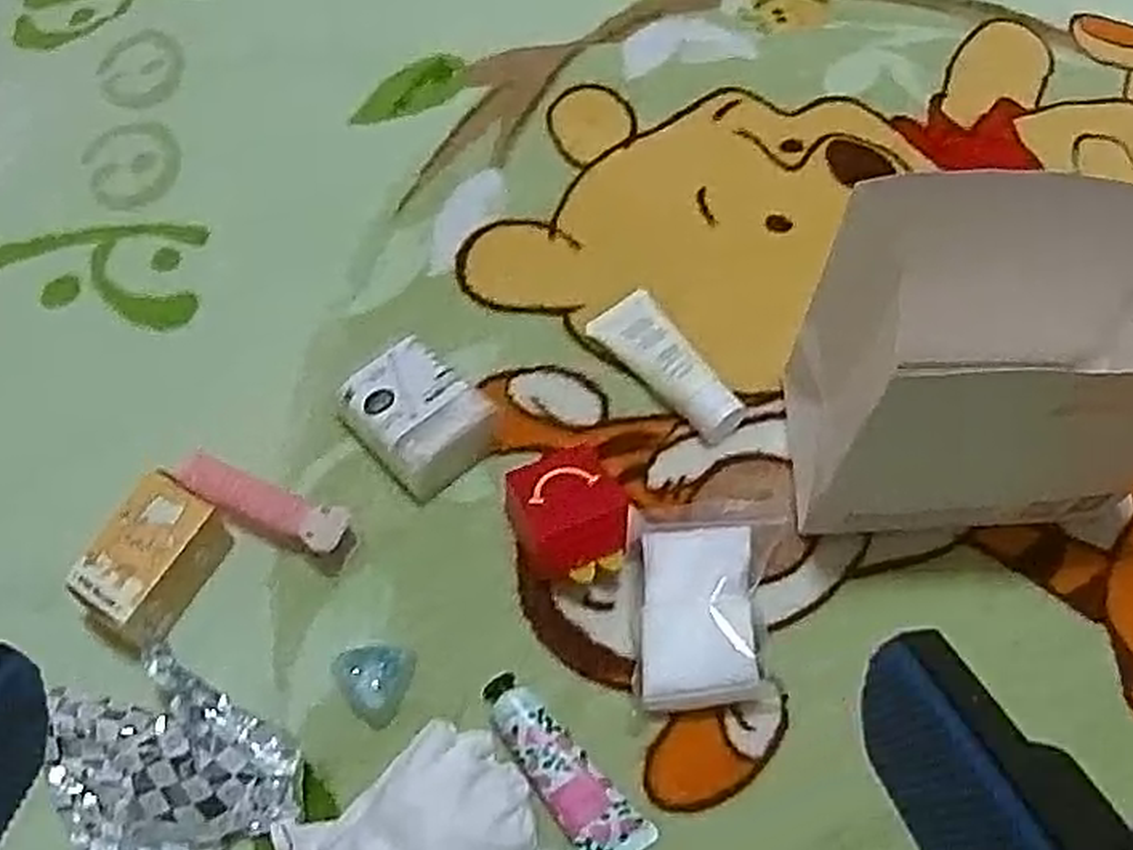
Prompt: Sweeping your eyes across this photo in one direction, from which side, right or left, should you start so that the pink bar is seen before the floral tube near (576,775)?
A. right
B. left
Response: B

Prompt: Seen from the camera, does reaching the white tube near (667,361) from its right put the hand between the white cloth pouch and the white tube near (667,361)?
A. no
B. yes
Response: A

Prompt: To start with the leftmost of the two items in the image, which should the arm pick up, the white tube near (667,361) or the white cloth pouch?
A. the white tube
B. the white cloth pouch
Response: B

